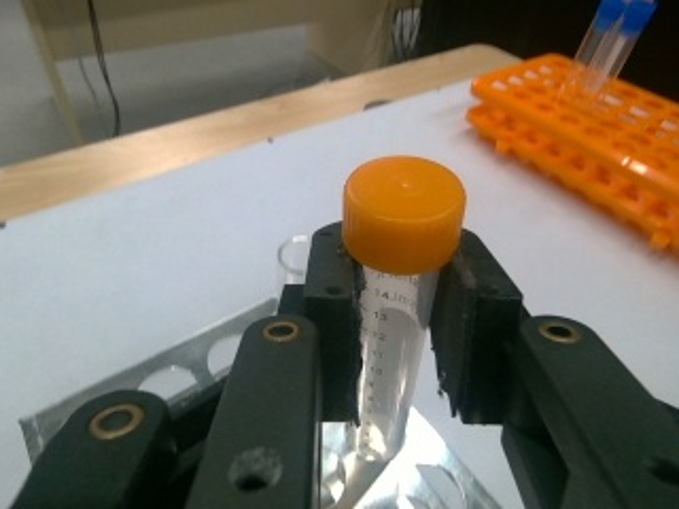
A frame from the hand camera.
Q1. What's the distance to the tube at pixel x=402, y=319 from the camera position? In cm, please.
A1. 9.8 centimetres

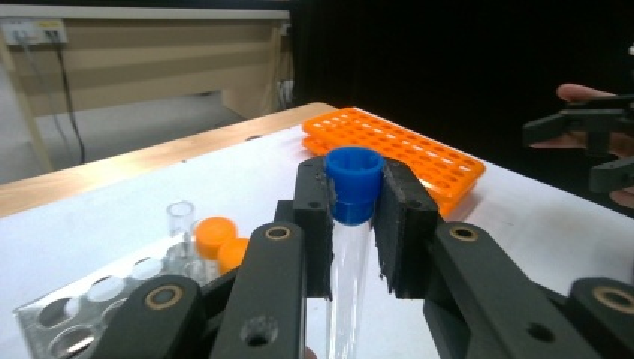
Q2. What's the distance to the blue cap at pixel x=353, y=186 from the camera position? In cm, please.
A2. 10.3 centimetres

